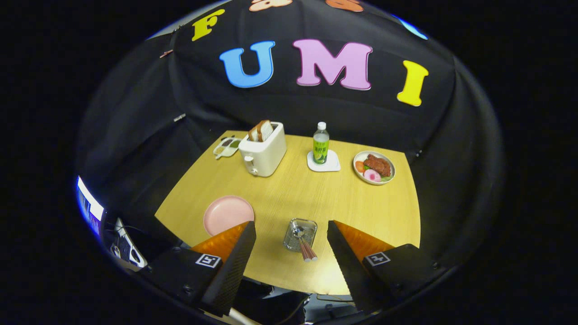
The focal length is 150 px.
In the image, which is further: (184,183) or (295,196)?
(184,183)

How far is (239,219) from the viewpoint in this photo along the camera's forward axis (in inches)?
18.16

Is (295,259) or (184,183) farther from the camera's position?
(184,183)

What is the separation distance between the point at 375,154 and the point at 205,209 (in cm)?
78.4

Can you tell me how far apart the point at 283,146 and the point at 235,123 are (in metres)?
0.498

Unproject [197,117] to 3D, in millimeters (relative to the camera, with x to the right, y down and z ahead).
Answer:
(-724, -441, 883)

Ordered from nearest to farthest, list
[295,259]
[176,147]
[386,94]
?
[295,259], [386,94], [176,147]

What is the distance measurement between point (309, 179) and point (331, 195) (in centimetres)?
11.6

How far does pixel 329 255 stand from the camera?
1.152 ft

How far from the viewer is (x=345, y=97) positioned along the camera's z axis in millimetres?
604

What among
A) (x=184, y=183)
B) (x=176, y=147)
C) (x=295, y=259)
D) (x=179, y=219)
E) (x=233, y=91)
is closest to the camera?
(x=295, y=259)

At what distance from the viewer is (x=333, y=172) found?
598 millimetres

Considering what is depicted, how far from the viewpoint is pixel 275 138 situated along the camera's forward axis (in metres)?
0.556

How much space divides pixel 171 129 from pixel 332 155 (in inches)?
44.23

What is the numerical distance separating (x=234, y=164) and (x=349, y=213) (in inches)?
22.17

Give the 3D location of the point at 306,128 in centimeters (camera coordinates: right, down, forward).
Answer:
(7.7, -26.1, 81.0)

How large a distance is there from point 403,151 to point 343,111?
49.9 centimetres

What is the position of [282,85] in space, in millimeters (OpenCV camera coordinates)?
(-51, -471, 628)

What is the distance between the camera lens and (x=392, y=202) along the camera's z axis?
0.456 m

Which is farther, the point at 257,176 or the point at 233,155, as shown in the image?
the point at 233,155

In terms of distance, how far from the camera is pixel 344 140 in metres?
0.808

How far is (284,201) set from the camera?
51.1cm

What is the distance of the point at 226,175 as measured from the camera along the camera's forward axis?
0.630 m
